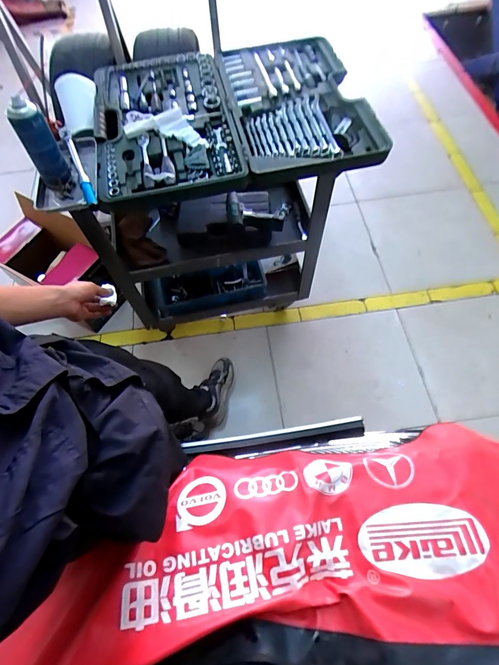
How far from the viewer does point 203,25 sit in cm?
136.7

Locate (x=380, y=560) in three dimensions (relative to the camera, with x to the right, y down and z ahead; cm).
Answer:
(18.3, 31.9, 48.6)

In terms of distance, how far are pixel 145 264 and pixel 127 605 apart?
0.924 meters

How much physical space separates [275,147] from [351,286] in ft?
4.684

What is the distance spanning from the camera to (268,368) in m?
1.531

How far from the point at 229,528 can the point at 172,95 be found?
3.227 feet

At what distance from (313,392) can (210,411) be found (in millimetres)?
448

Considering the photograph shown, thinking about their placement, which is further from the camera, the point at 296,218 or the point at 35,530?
the point at 296,218

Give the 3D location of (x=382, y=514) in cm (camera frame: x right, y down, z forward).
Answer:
(20.1, 27.4, 52.1)

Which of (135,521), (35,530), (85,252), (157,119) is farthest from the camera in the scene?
(85,252)

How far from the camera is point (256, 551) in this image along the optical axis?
49.5cm

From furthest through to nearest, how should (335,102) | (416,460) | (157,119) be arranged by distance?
1. (335,102)
2. (157,119)
3. (416,460)

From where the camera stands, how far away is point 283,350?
1.535m

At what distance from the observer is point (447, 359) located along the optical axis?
1516 millimetres

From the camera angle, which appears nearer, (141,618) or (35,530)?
(35,530)

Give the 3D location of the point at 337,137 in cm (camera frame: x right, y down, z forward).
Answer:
(20.7, -46.2, 82.0)

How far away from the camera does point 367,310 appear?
1638 mm

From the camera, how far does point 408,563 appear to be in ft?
1.598

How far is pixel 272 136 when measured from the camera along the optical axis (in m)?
0.849

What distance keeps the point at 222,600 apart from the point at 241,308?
1126mm

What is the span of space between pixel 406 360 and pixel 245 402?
73.1cm

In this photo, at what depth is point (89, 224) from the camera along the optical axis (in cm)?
90.6

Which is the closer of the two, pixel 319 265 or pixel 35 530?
pixel 35 530
